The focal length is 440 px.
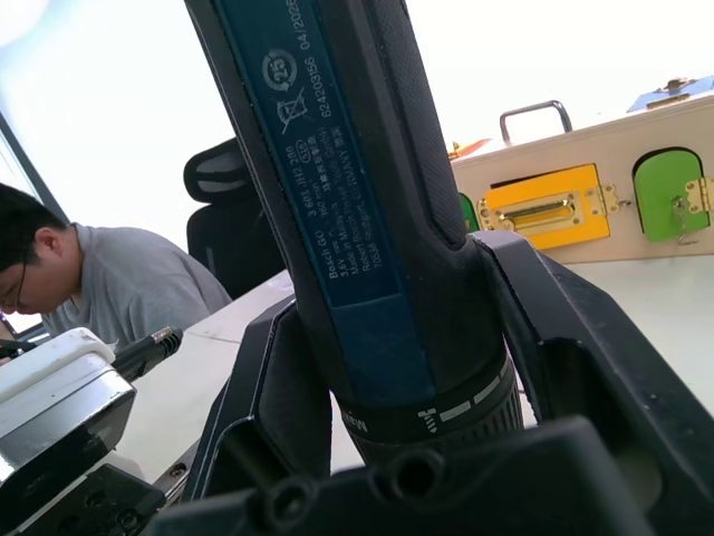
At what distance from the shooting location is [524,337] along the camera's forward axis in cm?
6.3

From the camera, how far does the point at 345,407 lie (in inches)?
3.33

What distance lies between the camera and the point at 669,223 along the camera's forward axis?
348 millimetres

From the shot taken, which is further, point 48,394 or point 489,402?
point 48,394

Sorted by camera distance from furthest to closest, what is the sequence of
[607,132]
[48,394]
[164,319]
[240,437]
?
[164,319] > [607,132] > [48,394] > [240,437]

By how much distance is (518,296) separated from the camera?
0.067 meters

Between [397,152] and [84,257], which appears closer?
[397,152]

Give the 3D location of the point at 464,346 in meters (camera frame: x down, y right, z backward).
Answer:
(0.014, 0.018, -0.077)

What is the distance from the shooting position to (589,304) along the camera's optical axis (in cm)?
6.5

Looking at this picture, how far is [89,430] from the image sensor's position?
12.0 centimetres

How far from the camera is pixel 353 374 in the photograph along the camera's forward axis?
0.261 feet

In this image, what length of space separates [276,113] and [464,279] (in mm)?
41

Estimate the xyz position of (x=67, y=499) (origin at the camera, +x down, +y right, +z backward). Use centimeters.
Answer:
(7.0, -8.8, -13.1)

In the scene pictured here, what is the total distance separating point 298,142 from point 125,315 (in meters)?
0.933

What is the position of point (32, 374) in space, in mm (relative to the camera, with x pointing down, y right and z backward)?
(28, -86, -114)

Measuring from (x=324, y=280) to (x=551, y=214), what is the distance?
1.185 ft

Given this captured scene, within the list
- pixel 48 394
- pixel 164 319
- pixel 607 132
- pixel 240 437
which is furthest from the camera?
pixel 164 319

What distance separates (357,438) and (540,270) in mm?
48

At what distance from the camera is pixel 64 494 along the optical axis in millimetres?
130

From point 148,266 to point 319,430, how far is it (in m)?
0.925

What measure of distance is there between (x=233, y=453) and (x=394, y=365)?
29 millimetres

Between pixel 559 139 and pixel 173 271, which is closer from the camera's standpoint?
pixel 559 139

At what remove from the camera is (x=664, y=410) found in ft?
0.212
